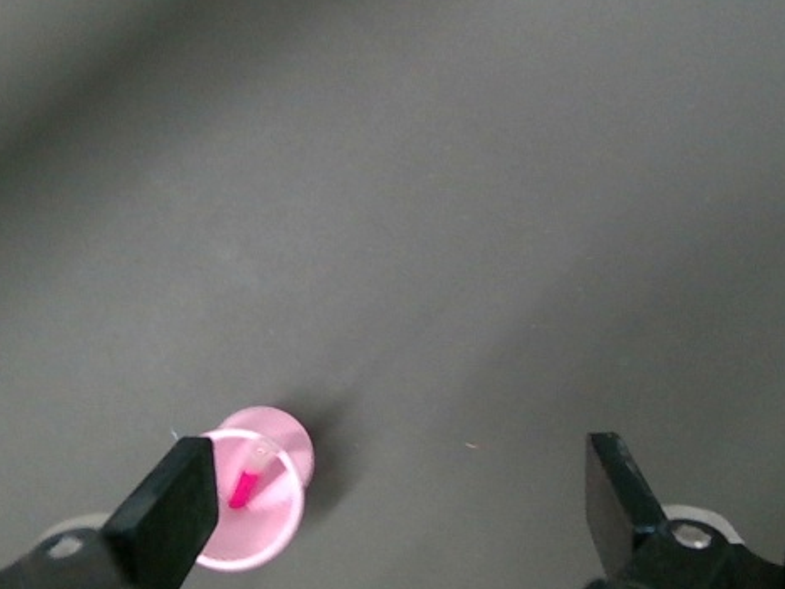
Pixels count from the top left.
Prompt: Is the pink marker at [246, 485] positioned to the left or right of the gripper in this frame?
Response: Left.

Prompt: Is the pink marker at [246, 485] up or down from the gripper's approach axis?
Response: Down.

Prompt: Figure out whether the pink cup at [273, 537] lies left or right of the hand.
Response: Left.

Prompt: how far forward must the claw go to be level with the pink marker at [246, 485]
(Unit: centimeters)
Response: Around 31.0 centimeters.

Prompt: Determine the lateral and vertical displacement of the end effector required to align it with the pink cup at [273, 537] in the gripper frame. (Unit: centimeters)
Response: 10.5 centimeters left; 16.6 centimeters down.

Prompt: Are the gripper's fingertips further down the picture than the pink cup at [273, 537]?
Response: No.

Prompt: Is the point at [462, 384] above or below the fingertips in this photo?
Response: Above.

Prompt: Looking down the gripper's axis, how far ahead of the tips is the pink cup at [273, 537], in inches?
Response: Around 10.1 inches.

